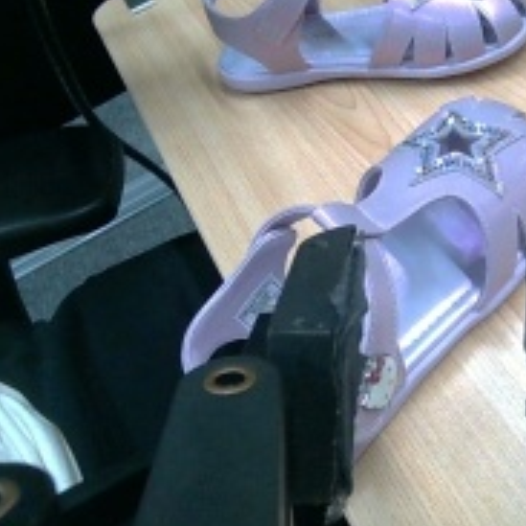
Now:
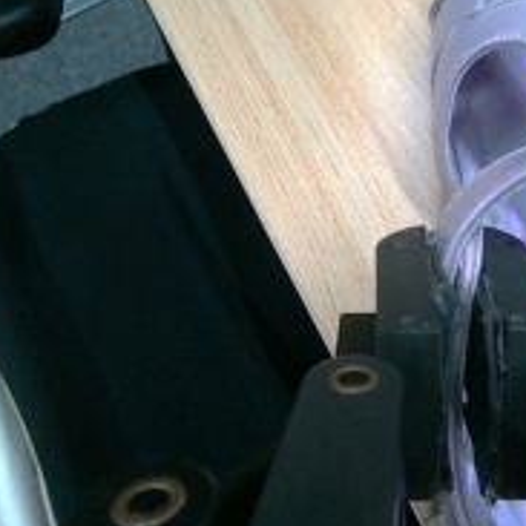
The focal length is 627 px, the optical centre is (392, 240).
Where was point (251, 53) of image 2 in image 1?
[237, 212]
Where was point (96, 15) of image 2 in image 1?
[150, 215]
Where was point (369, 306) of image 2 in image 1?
hidden
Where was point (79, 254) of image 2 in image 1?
[123, 364]
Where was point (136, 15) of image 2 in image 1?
[177, 213]
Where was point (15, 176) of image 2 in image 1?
[82, 315]
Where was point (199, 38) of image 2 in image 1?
[207, 207]
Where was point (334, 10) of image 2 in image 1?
[289, 183]
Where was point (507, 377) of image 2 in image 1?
on the gripper
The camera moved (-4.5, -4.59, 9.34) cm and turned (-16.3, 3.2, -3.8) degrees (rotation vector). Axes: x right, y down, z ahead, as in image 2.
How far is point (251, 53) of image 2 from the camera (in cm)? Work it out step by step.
In image 1: (237, 212)
Lens distortion: small
With the camera's turn undone = (237, 212) rotated by (16.3, -3.2, 3.8) degrees = (197, 11)
Disparity in x = 197 - 251 = -54 px
Pixels from centre = 197 - 392 = -195 px
Depth = (focal length * move right - pixels from centre * move ahead) / disparity = (627 * (-4.5) - (-195) * 9.34) / (-54) = (-2821.5 - (-1821.3)) / (-54) = -1000.2 / (-54) = 18.5 cm
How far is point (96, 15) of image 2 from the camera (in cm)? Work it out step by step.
In image 1: (150, 215)
Lens distortion: small
With the camera's turn undone = (150, 215) rotated by (16.3, -3.2, 3.8) degrees = (102, 7)
Disparity in y = 7 - 15 = -8 px, too small to triangulate
Estimated depth ~ 104.5 cm
